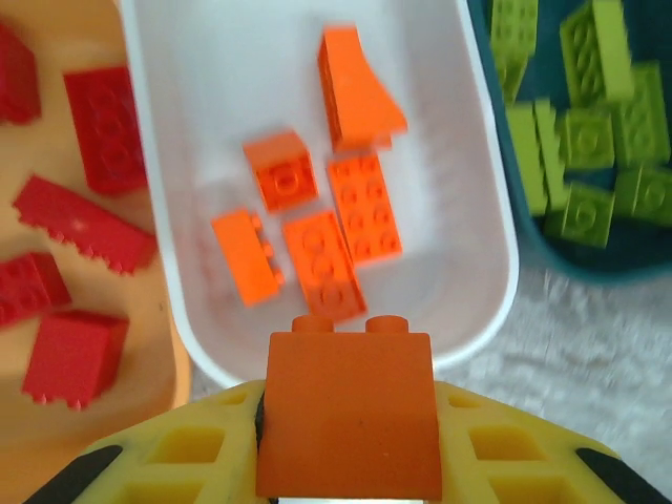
Which side of the image has the white tray at pixel (225, 68) in it, right or left? Left.
Cutting the print down the middle and keeping only the right piece, would you still have most of the white tray at pixel (225, 68)? No.
A time-of-flight sensor at the camera times light round trips. Which gives the longer round trip: the orange cube at pixel (278, 158) or the orange brick at pixel (351, 422)? The orange cube.
